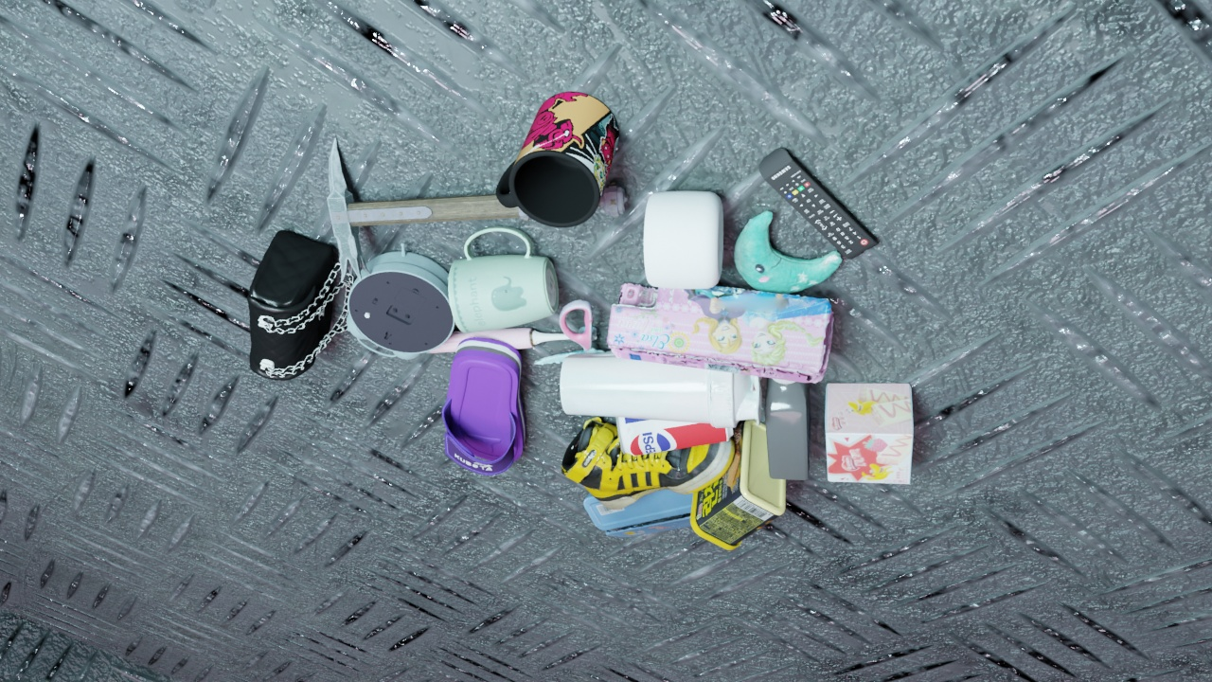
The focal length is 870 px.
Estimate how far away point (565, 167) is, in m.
0.762
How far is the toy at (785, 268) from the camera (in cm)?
87.4
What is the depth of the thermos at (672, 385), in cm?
97.3
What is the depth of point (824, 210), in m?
0.821
